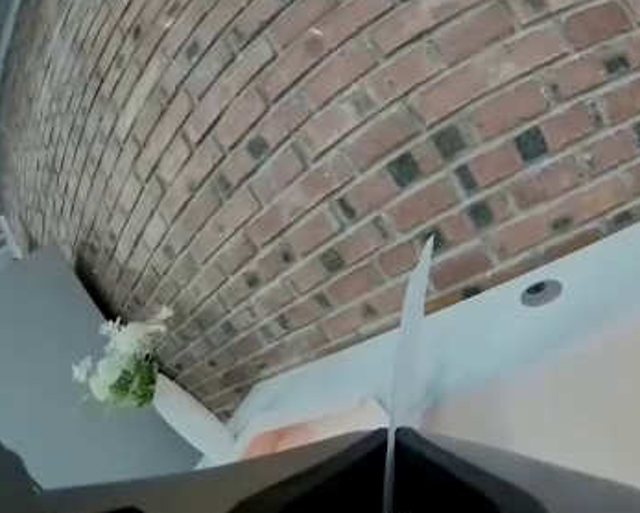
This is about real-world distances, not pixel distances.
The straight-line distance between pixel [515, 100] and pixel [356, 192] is 27 centimetres.
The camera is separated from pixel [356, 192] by 45 centimetres.
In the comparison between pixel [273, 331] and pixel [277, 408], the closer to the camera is pixel [277, 408].
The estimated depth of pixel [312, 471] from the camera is 7 centimetres.
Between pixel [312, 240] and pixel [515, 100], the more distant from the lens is pixel [312, 240].
